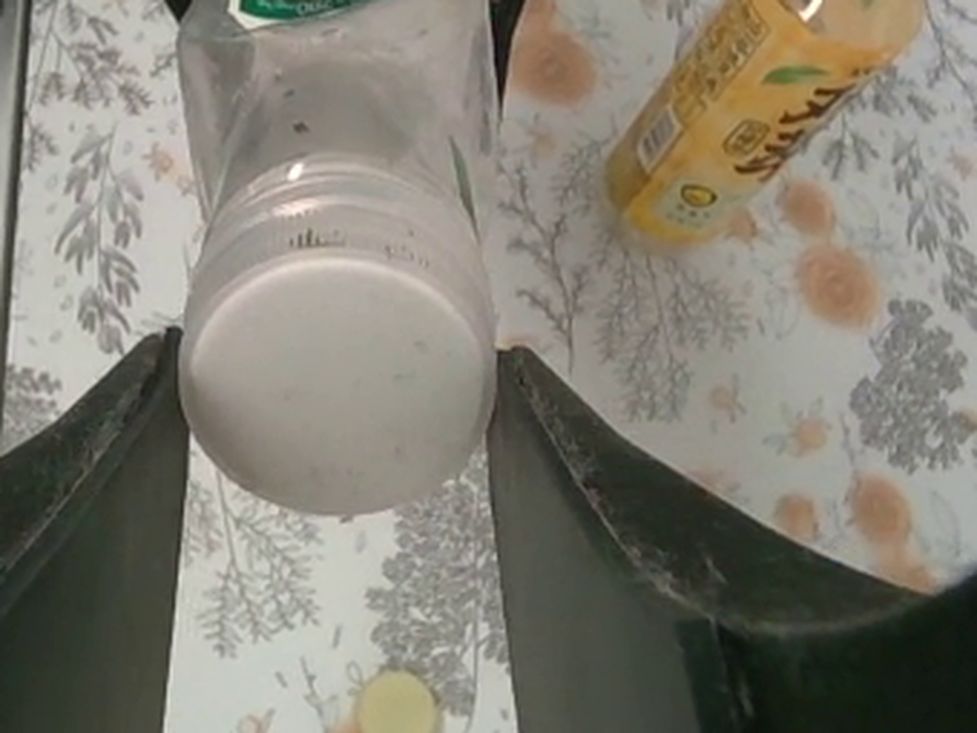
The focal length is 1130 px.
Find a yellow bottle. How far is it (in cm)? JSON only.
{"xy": [768, 99], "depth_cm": 40.8}
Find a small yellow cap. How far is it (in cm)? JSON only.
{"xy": [386, 705], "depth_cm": 42.4}
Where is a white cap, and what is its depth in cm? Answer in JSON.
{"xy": [337, 372], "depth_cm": 13.5}
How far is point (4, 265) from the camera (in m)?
0.482
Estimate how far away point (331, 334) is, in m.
0.132
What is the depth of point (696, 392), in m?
0.501
